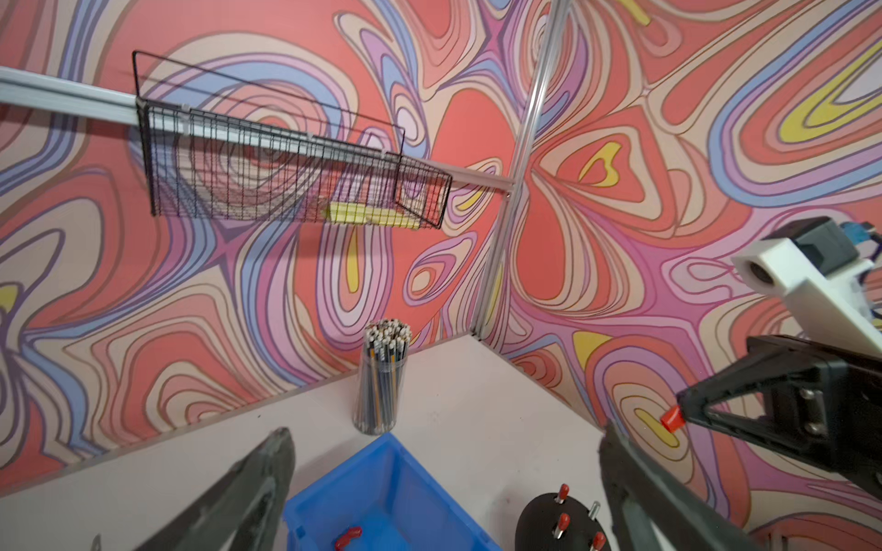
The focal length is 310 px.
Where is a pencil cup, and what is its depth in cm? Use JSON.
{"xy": [381, 372], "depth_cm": 52.3}
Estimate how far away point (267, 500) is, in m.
0.086
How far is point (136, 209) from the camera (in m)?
0.404
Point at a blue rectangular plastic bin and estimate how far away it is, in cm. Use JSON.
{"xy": [381, 494], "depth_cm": 45.0}
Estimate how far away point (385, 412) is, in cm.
55.7
